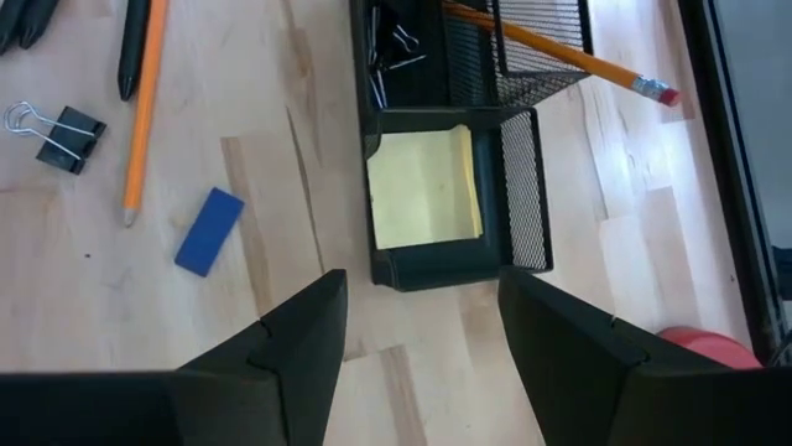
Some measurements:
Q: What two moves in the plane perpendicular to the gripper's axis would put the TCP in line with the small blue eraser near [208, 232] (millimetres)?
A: 120 millimetres to the left and 32 millimetres down
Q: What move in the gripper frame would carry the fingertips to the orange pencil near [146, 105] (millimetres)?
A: 155 millimetres to the left, 37 millimetres up and 145 millimetres forward
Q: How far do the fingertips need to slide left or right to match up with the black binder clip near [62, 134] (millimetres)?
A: 192 millimetres to the left
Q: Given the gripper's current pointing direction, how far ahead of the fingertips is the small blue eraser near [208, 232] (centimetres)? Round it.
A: 12 centimetres
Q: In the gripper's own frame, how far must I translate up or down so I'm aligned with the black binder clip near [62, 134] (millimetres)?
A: 24 millimetres up
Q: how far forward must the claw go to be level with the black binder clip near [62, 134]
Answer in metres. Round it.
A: 0.12 metres
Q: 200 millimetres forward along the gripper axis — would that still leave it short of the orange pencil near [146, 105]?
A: no
